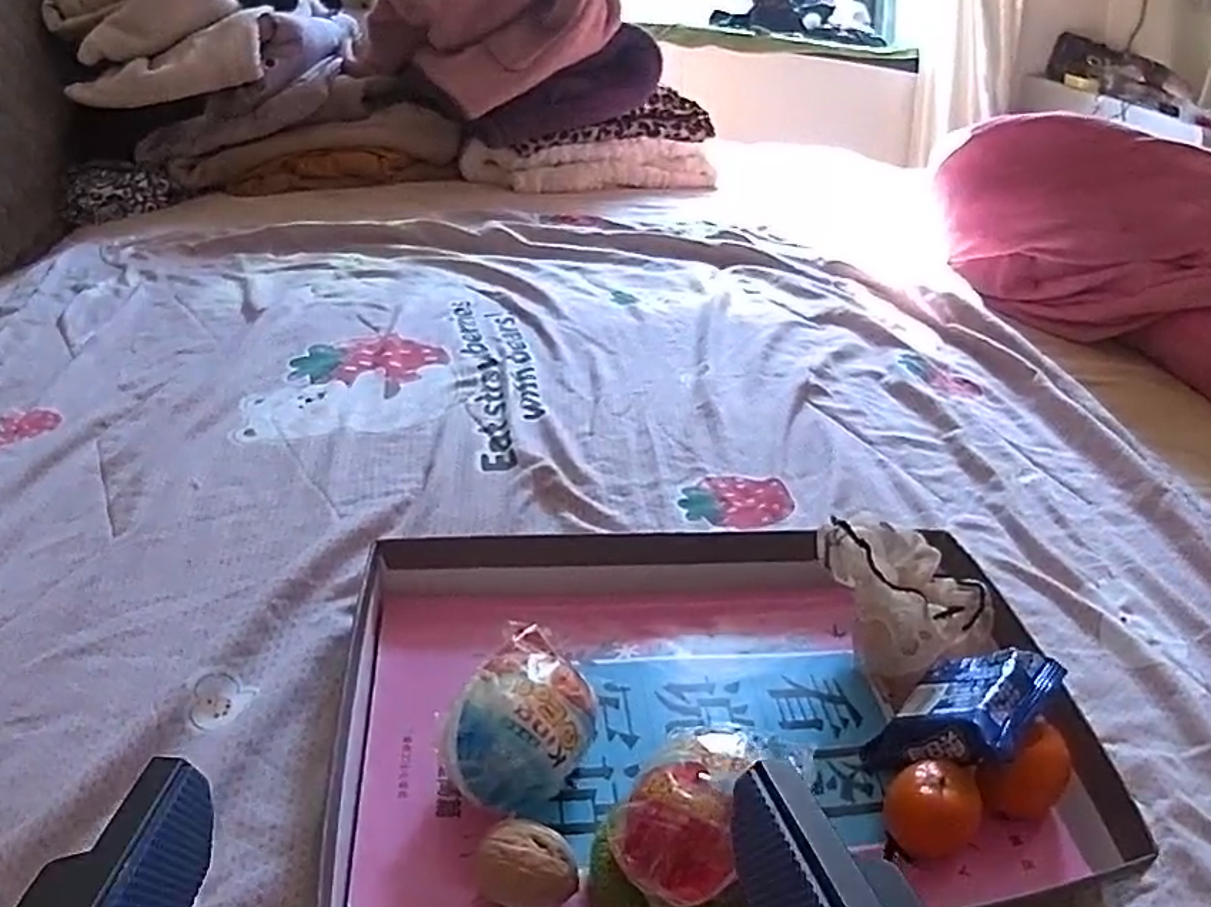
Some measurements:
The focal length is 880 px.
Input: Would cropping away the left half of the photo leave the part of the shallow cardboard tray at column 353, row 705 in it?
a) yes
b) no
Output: b
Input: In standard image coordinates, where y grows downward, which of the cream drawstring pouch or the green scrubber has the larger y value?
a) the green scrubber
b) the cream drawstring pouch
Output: a
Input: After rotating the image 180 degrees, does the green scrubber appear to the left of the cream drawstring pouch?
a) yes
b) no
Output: b
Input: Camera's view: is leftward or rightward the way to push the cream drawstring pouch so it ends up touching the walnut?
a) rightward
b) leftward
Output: b
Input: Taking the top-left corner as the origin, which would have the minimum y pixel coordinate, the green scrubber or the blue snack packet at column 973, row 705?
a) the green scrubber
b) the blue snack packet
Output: b
